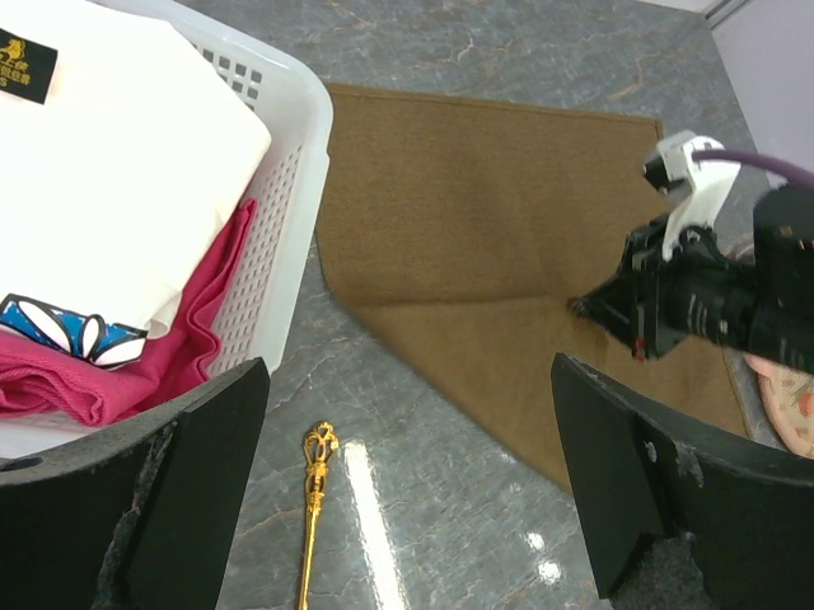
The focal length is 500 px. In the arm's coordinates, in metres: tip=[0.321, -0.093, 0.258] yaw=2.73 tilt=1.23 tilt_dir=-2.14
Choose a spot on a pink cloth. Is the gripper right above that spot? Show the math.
Pink cloth: at (43, 380)
Where the gripper would land: (280, 429)
Offset right in the picture ≈ -0.131 m
Offset up in the picture ≈ 0.015 m
Picture right, in the arm's axes = (cos(yaw), sin(yaw)) = (cos(2.73), sin(2.73)) = (-0.916, 0.400)
Picture up, in the arm's axes = (-sin(yaw), cos(yaw)) = (-0.400, -0.916)
Move = offset right × picture right + offset up × picture up = -0.131 × (-0.916, 0.400) + 0.015 × (-0.400, -0.916) = (0.114, -0.066) m
Goal = tip + move = (0.321, -0.093) + (0.114, -0.066) = (0.435, -0.159) m
Length of the move = √(0.114² + (-0.066)²) = 0.132 m
Lined up (within 0.02 m)? 0.132 ≥ 0.02, so no
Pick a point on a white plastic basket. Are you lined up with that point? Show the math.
White plastic basket: at (275, 85)
Where the gripper would land: (280, 429)
Offset right in the picture ≈ -0.036 m
Offset up in the picture ≈ 0.217 m
Picture right, in the arm's axes = (cos(yaw), sin(yaw)) = (cos(2.73), sin(2.73)) = (-0.916, 0.400)
Picture up, in the arm's axes = (-sin(yaw), cos(yaw)) = (-0.400, -0.916)
Move = offset right × picture right + offset up × picture up = -0.036 × (-0.916, 0.400) + 0.217 × (-0.400, -0.916) = (-0.054, -0.213) m
Goal = tip + move = (0.321, -0.093) + (-0.054, -0.213) = (0.267, -0.306) m
Length of the move = √((-0.054)² + (-0.213)²) = 0.220 m
Lined up (within 0.02 m)? 0.220 ≥ 0.02, so no
